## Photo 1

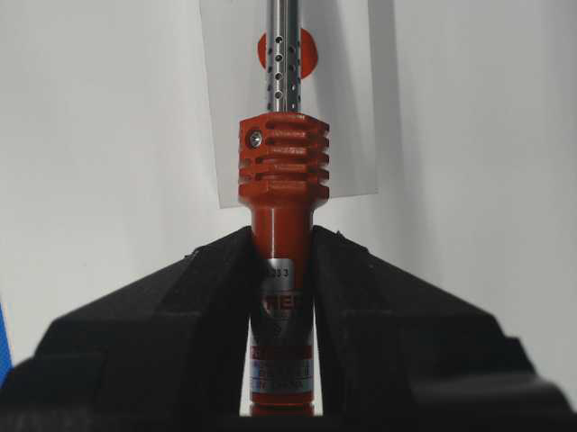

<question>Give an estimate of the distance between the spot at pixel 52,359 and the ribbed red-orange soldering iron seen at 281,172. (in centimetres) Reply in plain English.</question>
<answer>Straight-line distance, the spot at pixel 52,359 to the ribbed red-orange soldering iron seen at 281,172: 8.6 cm.</answer>
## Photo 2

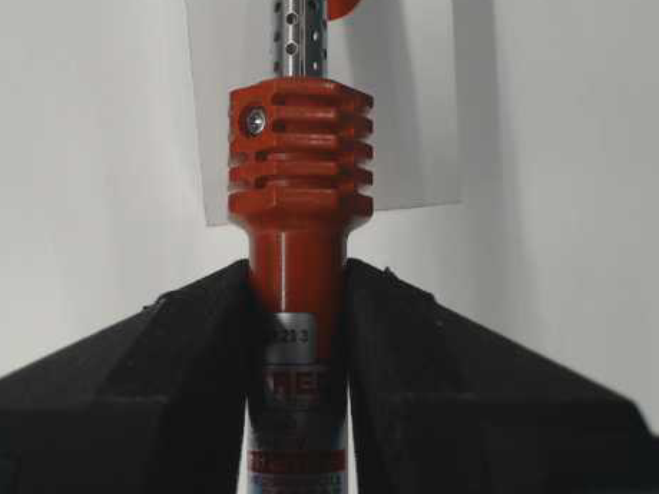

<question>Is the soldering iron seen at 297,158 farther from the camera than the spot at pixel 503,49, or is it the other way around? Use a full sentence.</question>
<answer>Of the pair the soldering iron seen at 297,158 and the spot at pixel 503,49, the one farther out is the spot at pixel 503,49.</answer>
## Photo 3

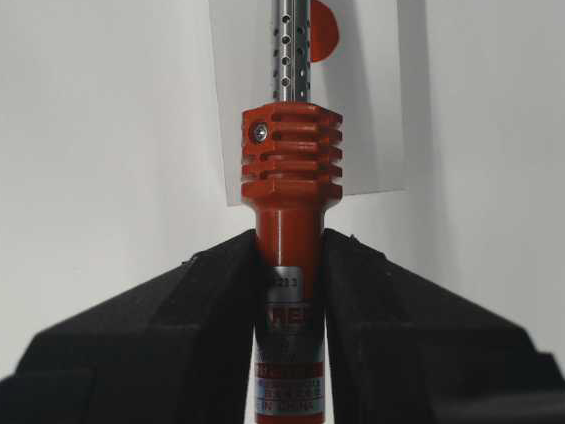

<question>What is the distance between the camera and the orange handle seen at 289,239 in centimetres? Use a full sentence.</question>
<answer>The photo places the orange handle seen at 289,239 at a depth of 14.8 cm.</answer>
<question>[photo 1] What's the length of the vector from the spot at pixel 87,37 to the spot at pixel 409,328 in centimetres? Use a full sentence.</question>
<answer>The spot at pixel 409,328 lies at a distance from the spot at pixel 87,37 of about 17.5 cm.</answer>
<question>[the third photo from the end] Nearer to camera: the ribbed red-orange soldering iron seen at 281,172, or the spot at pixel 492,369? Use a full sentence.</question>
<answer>Of the two, the ribbed red-orange soldering iron seen at 281,172 and the spot at pixel 492,369, the one nearest the camera is the spot at pixel 492,369.</answer>
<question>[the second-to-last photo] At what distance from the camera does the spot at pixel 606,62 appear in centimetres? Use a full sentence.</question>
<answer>The spot at pixel 606,62 sits 21.9 cm from the camera.</answer>
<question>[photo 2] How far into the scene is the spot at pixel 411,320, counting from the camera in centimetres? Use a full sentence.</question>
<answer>Measured from the camera, the spot at pixel 411,320 is 11.2 cm away.</answer>
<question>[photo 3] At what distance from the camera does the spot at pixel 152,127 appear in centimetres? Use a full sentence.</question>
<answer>The camera is separated from the spot at pixel 152,127 by 21.0 cm.</answer>
